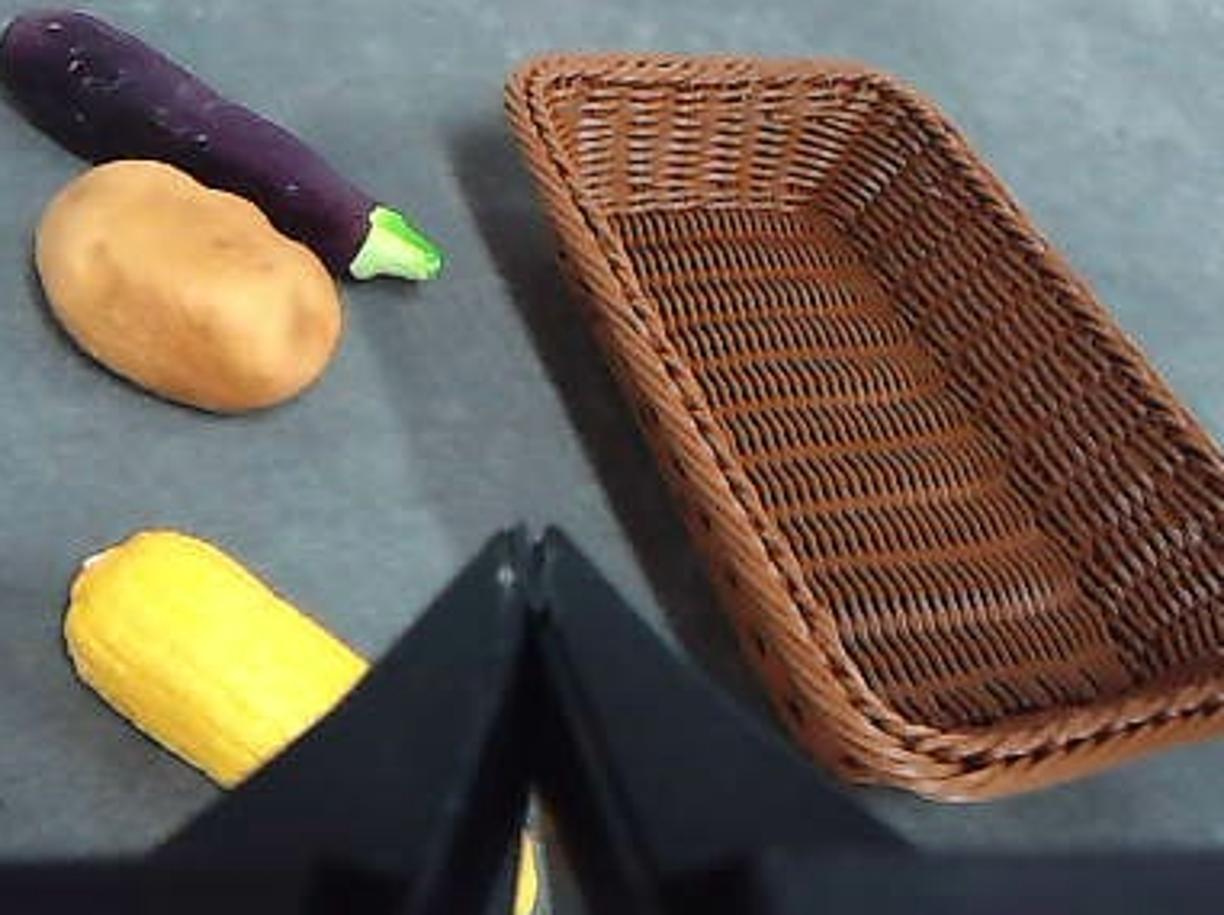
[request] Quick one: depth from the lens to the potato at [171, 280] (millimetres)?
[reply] Approximately 413mm.
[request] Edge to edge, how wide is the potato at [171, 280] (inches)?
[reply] Approximately 2.4in.
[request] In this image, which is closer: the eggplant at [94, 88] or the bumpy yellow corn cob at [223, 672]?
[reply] The bumpy yellow corn cob.
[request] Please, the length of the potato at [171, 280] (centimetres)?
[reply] Approximately 9.3cm.
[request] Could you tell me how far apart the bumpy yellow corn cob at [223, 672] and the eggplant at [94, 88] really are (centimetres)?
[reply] Approximately 23.1cm.
